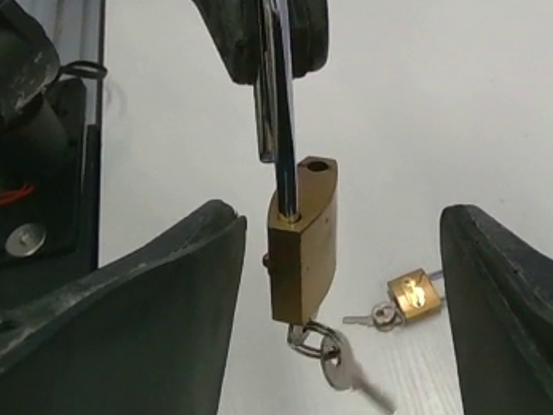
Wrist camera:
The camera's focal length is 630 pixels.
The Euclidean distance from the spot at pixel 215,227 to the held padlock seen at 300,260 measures 19 millimetres.
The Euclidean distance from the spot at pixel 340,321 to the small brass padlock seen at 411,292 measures 51 millimetres.
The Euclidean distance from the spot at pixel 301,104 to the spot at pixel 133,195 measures 160 millimetres.
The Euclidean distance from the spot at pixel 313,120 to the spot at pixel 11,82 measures 230 millimetres.
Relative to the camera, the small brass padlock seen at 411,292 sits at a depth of 409 millimetres.
